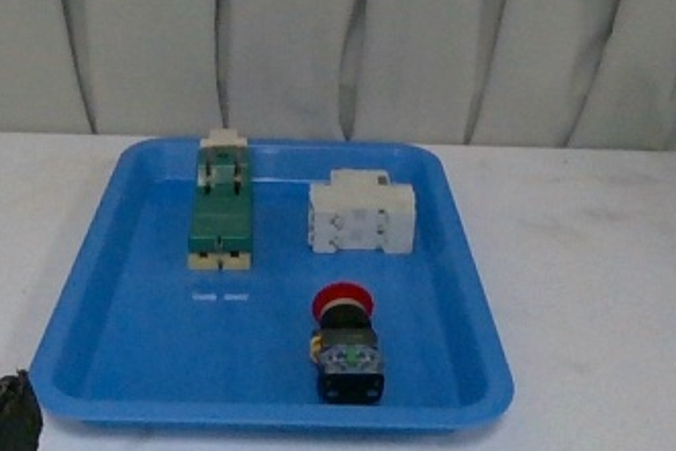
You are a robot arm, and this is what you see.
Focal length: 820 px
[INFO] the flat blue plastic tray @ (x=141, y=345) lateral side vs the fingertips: left
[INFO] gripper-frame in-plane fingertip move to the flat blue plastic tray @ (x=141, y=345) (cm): left: 9.6, then down: 26.1
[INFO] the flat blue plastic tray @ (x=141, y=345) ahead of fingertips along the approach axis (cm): 32.6
